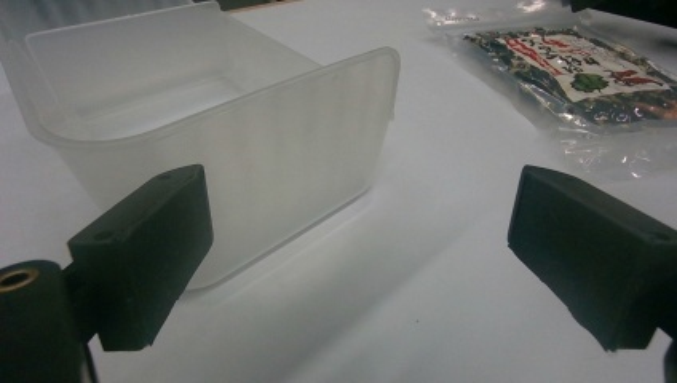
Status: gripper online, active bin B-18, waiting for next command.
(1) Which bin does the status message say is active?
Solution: The active bin is B-18.
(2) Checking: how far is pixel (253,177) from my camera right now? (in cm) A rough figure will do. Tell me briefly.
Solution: Around 13 centimetres.
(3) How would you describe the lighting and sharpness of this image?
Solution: Dim lighting, slightly soft and grainy.
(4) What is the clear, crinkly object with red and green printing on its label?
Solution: It is a clear plastic packet with dark contents and a printed label.
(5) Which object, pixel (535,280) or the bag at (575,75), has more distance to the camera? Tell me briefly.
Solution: Looks like the bag at (575,75).
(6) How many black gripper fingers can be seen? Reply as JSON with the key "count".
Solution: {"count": 2}
